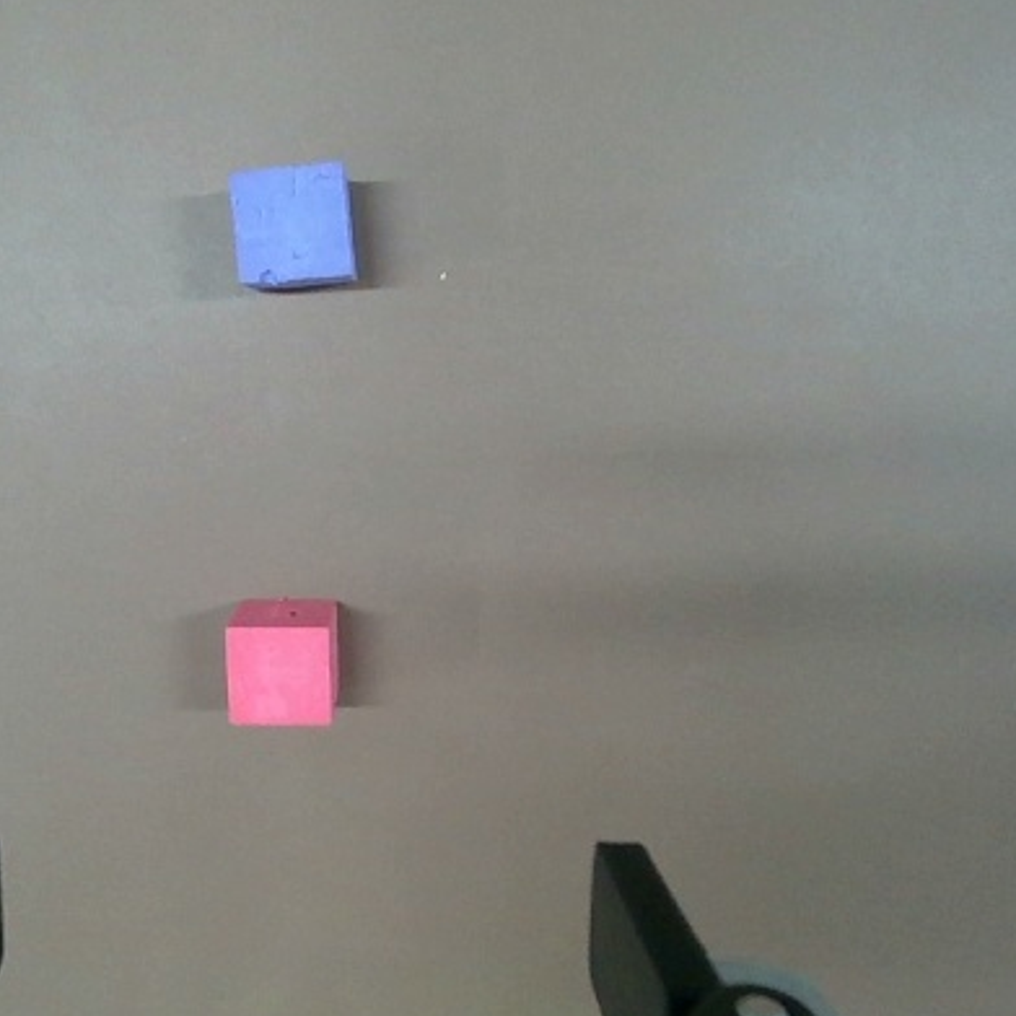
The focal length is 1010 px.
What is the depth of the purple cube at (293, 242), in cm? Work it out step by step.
Real span ~ 6.2 cm
Edge pixels: (287, 167), (298, 286)
Apparent span = sqrt((298 - 287)**2 + (286 - 167)**2) = 120 px
Distance from the camera = focal length * real span / apparent span = 1010 * 6.2 / 120 = 52.2 cm
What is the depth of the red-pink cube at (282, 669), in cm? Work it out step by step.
Real span ~ 7.5 cm
Edge pixels: (282, 600), (282, 724)
Apparent span = 724 - 600 = 124 px
Distance from the camera = focal length * real span / apparent span = 1010 * 7.5 / 124 = 61.1 cm
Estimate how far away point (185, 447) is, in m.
0.615
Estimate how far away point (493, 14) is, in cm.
56.4
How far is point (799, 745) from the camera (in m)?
0.631
